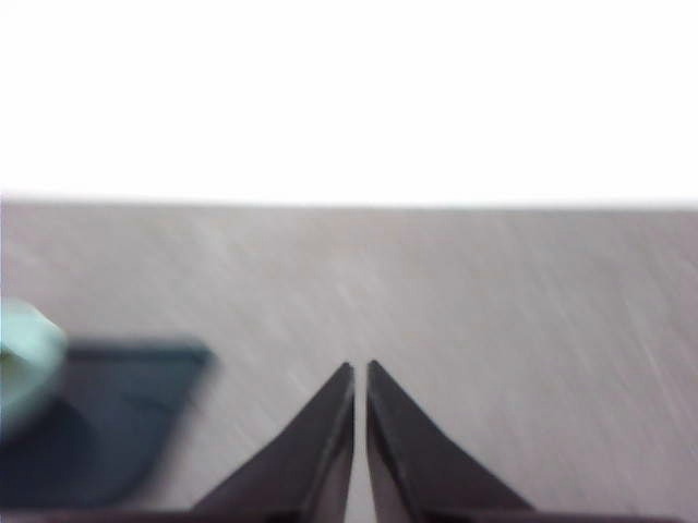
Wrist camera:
How far apart, point to point, are the point at x=24, y=453 and the point at x=349, y=385?
[A] 0.334 m
[B] 0.162 m
Answer:
A
How far apart, point to point, are the point at x=329, y=386 and the point at x=358, y=224?
[A] 0.587 m
[B] 0.240 m
[C] 0.376 m
Answer:
A
How far apart, point to point, are the point at x=175, y=171 and the point at x=133, y=160?
[A] 0.034 m
[B] 0.060 m
Answer:
B
What's the depth of the point at x=133, y=160 in this frame?
[A] 0.351 m
[B] 0.726 m
[C] 1.501 m
[D] 0.170 m
Answer:
B
Does the point at x=349, y=385 lie farther from the camera than the point at x=358, y=224?
[A] No
[B] Yes
Answer:
A
Let me know the depth of the point at x=100, y=452.
[A] 0.169 m
[B] 0.334 m
Answer:
B
Find the distance between the point at x=24, y=453 and the camera.
[A] 0.333 m
[B] 0.178 m
[C] 0.095 m
Answer:
A
